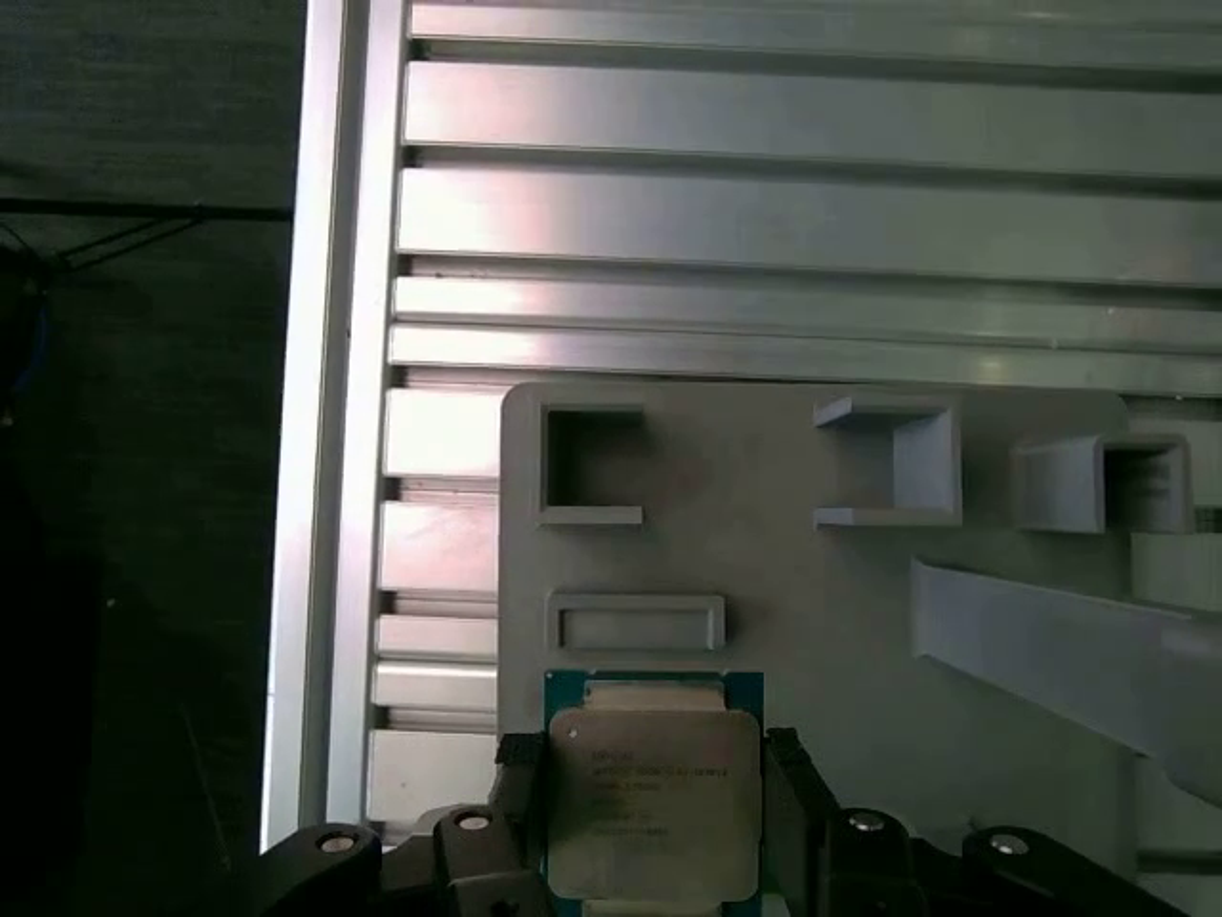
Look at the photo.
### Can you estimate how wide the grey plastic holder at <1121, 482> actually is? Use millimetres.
28 mm

